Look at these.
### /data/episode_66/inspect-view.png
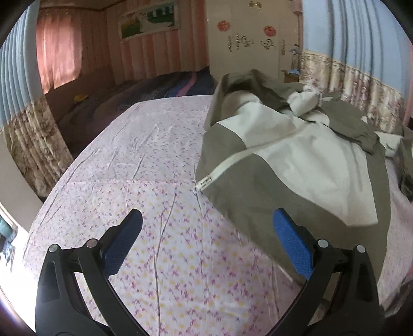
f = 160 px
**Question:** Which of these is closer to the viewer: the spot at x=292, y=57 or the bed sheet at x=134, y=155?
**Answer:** The bed sheet at x=134, y=155.

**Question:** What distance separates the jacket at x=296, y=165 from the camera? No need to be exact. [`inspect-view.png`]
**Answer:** 8 inches.

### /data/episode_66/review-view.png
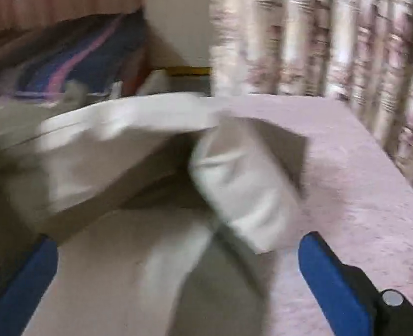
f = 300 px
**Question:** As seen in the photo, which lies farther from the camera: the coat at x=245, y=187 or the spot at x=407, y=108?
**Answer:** The spot at x=407, y=108.

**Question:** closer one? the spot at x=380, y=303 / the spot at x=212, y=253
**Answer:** The spot at x=380, y=303.

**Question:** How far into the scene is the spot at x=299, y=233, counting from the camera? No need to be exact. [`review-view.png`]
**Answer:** 12 inches.

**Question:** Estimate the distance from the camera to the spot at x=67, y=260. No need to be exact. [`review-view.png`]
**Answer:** 11 inches.

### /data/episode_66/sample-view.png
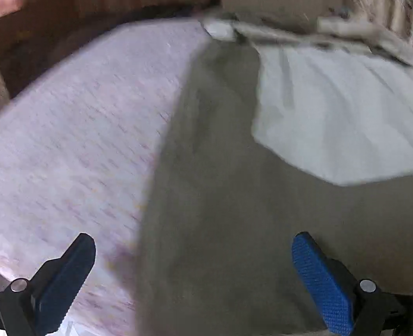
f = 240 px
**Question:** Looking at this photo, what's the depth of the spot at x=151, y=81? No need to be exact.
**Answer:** 11 inches.

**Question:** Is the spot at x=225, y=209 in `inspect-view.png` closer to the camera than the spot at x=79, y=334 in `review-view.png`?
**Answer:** Yes.

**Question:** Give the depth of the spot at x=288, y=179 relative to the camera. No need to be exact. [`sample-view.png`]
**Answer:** 6 inches.

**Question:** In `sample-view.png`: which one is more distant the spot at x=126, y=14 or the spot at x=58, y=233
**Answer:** The spot at x=126, y=14.

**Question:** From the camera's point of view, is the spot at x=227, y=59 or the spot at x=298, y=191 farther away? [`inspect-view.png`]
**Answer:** The spot at x=227, y=59.

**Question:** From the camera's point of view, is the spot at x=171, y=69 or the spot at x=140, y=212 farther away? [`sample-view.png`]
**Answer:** The spot at x=171, y=69.

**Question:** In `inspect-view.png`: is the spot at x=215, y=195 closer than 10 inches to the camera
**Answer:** Yes.

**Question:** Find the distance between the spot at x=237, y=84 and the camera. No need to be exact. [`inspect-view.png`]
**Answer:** 13 inches.

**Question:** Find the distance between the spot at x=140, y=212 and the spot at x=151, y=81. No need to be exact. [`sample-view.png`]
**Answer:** 8 inches.

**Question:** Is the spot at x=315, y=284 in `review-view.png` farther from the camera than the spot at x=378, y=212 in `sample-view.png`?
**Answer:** No.

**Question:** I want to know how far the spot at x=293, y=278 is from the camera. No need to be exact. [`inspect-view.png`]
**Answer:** 4 inches.

